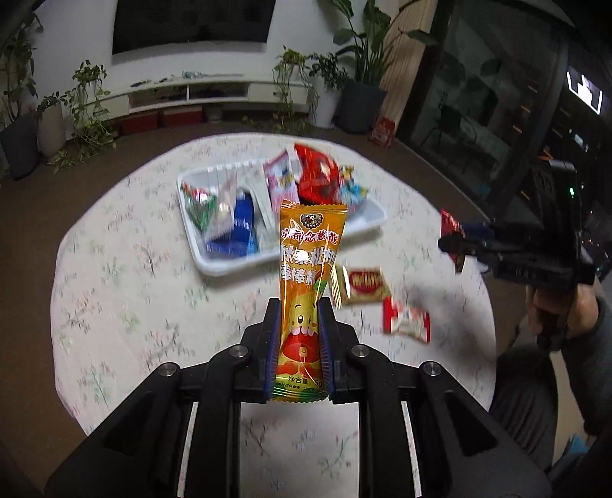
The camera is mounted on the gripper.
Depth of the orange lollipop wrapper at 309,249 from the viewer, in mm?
Approx. 136 mm
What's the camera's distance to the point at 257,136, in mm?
Approx. 505 mm
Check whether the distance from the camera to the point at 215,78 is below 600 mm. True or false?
False
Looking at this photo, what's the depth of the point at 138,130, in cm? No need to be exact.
Approx. 139 cm
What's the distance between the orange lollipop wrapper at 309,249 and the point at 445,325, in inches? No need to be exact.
Approx. 10 in
